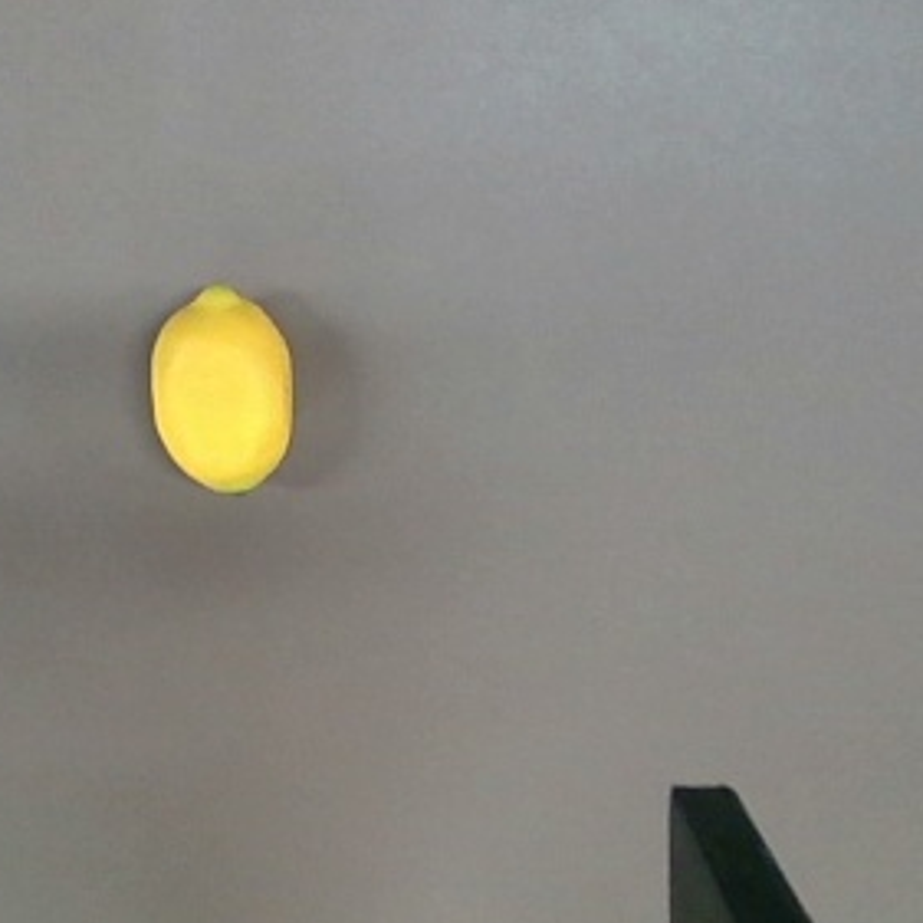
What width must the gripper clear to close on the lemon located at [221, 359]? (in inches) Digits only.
2.3
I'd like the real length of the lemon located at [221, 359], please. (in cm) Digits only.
8.8
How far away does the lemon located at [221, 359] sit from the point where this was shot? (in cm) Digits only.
53.3
